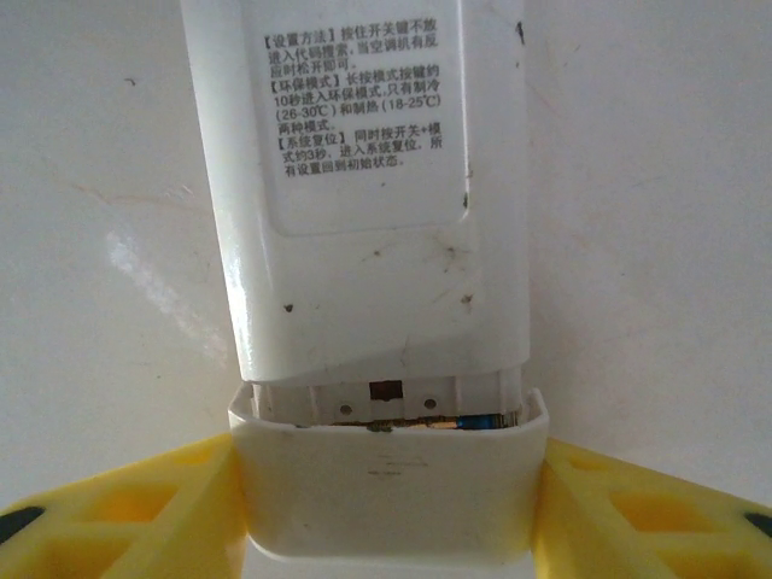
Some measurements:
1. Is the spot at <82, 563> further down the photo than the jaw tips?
yes
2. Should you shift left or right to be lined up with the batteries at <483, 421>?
right
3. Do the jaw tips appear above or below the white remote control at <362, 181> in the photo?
below
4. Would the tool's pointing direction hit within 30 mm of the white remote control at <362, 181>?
no
